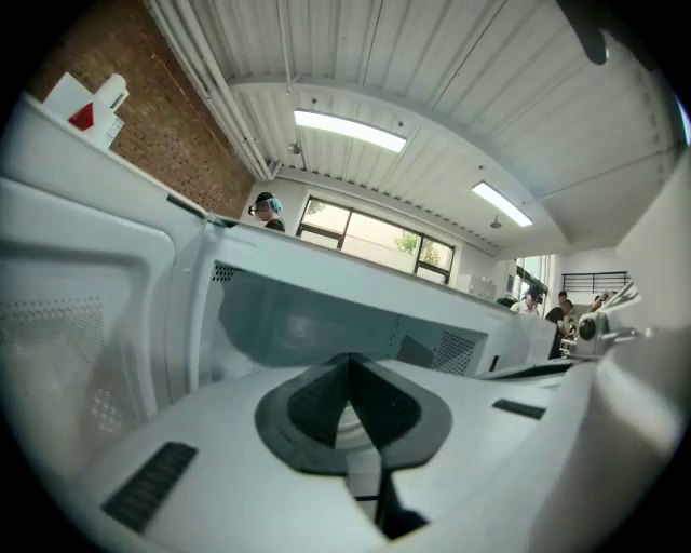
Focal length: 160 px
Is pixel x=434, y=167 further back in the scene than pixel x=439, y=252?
No
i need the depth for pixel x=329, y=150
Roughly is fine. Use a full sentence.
As far as I can tell, pixel x=329, y=150 is 2.2 m from the camera.
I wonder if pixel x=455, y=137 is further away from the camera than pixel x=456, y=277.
No
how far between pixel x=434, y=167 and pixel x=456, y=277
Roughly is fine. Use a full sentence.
Measured point to point, pixel x=434, y=167 and pixel x=456, y=277 are 2.3 m apart.
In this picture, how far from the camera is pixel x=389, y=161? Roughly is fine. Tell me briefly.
The photo places pixel x=389, y=161 at a depth of 2.1 m.
